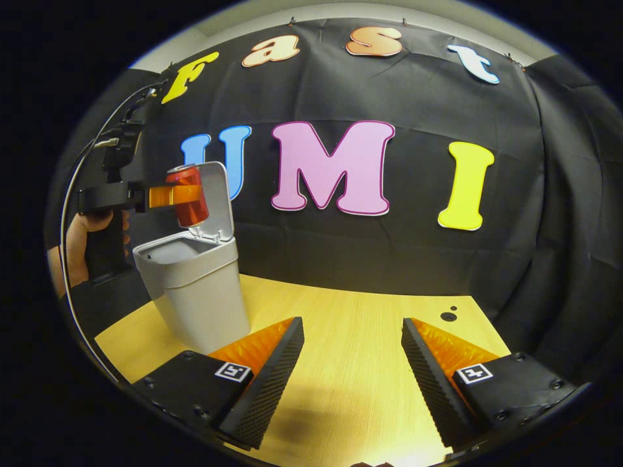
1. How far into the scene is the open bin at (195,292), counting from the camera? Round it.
Roughly 0.33 metres.
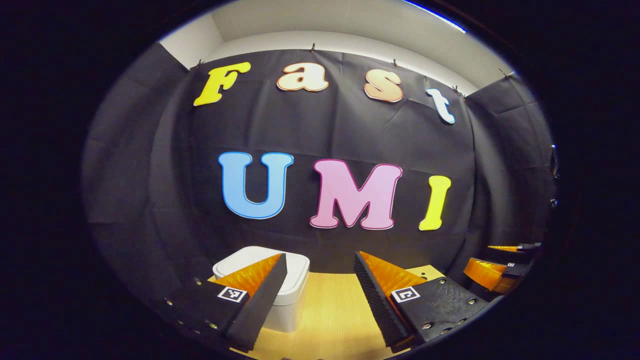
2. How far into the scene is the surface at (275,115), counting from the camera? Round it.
Roughly 0.60 metres.
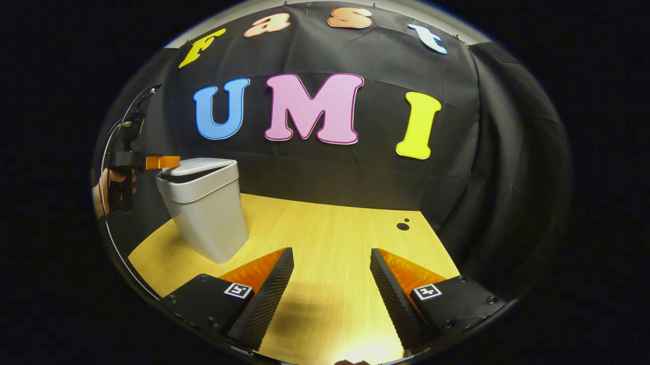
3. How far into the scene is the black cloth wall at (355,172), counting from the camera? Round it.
Roughly 0.62 metres.
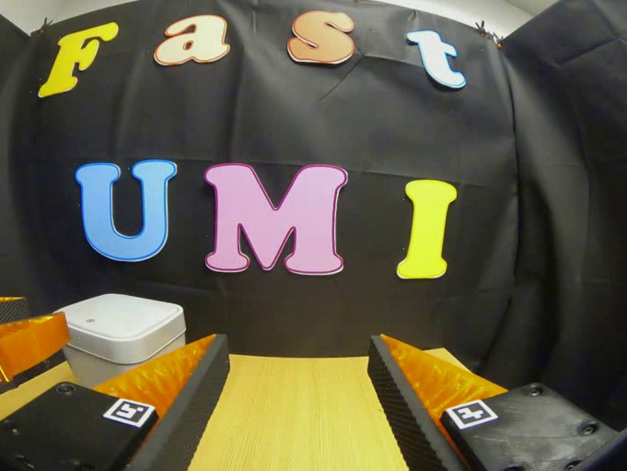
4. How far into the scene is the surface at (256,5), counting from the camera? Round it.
Roughly 0.65 metres.
